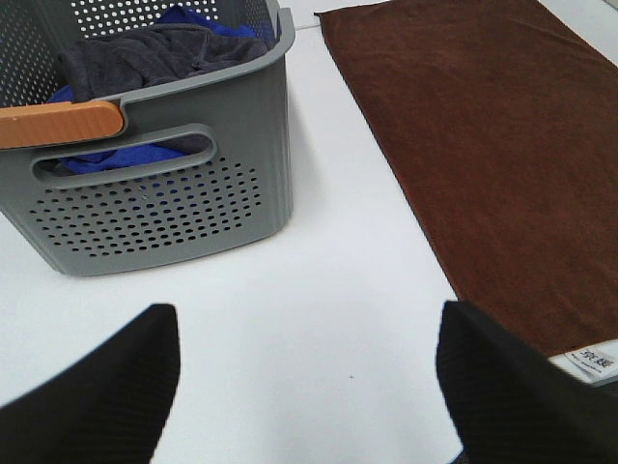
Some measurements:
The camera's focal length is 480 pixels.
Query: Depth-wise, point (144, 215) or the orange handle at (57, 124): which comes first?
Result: orange handle at (57, 124)
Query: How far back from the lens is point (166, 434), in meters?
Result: 0.342
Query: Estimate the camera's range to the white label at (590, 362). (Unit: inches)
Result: 14.1
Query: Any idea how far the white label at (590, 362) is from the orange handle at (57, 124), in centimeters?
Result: 40.0
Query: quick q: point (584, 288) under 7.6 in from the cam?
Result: Nope.
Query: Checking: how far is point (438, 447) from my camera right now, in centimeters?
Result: 32.8
